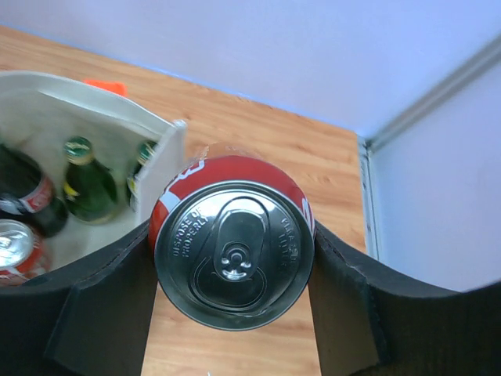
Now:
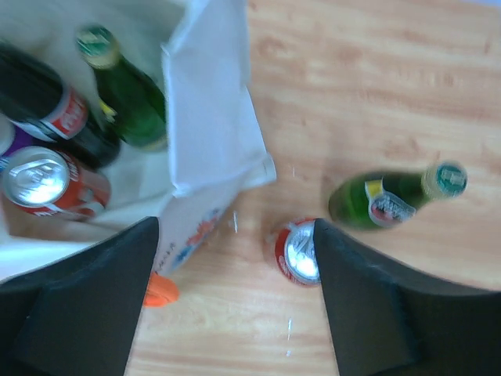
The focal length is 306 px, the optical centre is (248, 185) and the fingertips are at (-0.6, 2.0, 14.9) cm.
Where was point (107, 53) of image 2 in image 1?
[86, 155]
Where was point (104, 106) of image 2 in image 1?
[69, 189]
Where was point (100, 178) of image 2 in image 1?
[48, 247]
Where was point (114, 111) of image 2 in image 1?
[78, 193]
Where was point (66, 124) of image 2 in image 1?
[37, 202]
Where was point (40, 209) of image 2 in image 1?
[1, 272]
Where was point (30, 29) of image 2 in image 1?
[22, 131]
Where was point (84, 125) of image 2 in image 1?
[49, 203]
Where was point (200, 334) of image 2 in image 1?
out of view
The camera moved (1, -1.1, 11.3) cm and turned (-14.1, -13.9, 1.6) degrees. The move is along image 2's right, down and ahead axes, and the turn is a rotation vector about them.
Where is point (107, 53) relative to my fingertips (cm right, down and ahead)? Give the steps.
Match in image 1: (86, 155)
Lens distortion: small
Corrected for the turn = (86, 155) rotated by (14.1, 13.9, -1.6) degrees = (165, 85)
Parallax in x = 165 - 107 = 58 px
Pixels from centre = 165 - 248 = -83 px
Depth = (focal length * move right - pixels from centre * move ahead) / parallax = (306 * 1 - (-83) * 11.3) / 58 = (306 - (-937.9)) / 58 = 1243.9 / 58 = 21.4 cm
Right of the camera ~ -10.0 cm
Down from the camera ~ -9.4 cm
From the fingertips = (right, down, depth) - fingertips = (-10.0, -9.4, 21.4) - (-0.6, 2.0, 14.9) = (-9.4, -11.4, 6.5) cm
Is that point where the fingertips would close? no
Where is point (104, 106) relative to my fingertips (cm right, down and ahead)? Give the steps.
Match in image 1: (69, 189)
Lens distortion: small
Corrected for the turn = (69, 189) rotated by (14.1, 13.9, -1.6) degrees = (154, 119)
Parallax in x = 154 - 104 = 50 px
Pixels from centre = 154 - 248 = -94 px
Depth = (focal length * move right - pixels from centre * move ahead) / parallax = (306 * 1 - (-94) * 11.3) / 50 = (306 - (-1062.2)) / 50 = 1368.2 / 50 = 27.4 cm
Right of the camera ~ -13.0 cm
Down from the camera ~ -7.2 cm
From the fingertips = (right, down, depth) - fingertips = (-13.0, -7.2, 27.4) - (-0.6, 2.0, 14.9) = (-12.4, -9.2, 12.5) cm
Is that point where the fingertips would close? no
